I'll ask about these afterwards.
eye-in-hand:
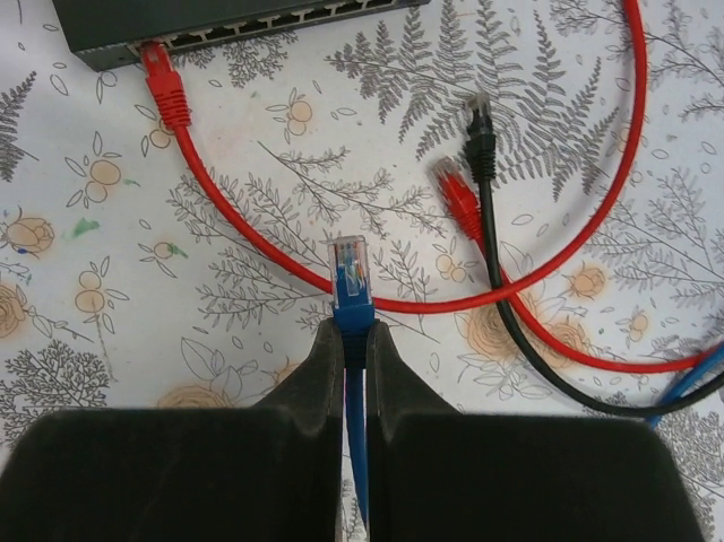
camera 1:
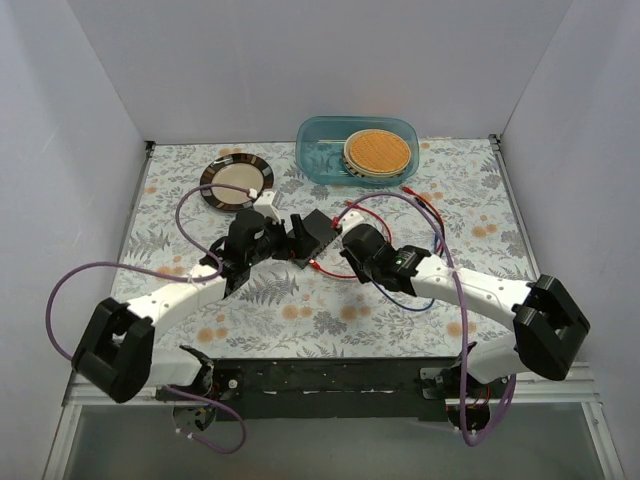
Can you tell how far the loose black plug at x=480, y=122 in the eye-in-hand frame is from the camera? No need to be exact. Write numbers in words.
Two hundred fifteen millimetres
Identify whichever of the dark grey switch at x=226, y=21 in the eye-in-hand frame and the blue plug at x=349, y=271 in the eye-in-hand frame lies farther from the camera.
The dark grey switch
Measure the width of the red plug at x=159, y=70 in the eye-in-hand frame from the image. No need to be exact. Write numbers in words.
Thirteen millimetres
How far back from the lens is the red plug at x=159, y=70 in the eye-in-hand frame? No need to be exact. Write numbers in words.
One hundred eighty-five millimetres
